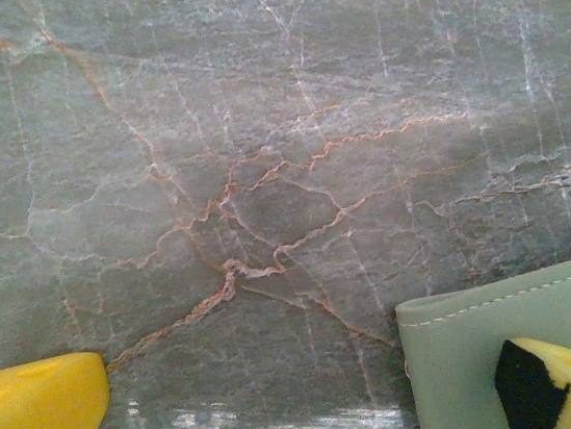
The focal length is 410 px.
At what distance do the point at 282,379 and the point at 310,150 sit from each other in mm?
56

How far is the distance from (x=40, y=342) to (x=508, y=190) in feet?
0.388

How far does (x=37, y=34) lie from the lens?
88mm

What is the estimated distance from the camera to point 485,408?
96 millimetres

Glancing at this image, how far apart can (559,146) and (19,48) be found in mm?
130

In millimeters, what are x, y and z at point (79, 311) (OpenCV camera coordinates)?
(-47, 22, 94)

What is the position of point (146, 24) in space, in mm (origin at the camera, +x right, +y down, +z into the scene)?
(-31, -42, 91)

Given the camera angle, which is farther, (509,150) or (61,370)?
(509,150)

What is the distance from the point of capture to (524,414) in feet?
0.270

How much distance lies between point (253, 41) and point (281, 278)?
56mm

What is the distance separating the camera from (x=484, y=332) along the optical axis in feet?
0.307

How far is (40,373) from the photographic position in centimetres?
8.0

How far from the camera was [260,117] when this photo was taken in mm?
95

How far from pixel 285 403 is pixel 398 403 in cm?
2.9

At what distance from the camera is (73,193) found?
92 mm

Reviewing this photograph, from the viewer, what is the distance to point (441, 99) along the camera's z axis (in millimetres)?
99

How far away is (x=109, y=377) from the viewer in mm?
96

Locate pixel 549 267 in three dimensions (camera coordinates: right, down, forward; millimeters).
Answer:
(63, 13, 96)

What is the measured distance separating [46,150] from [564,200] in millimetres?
127
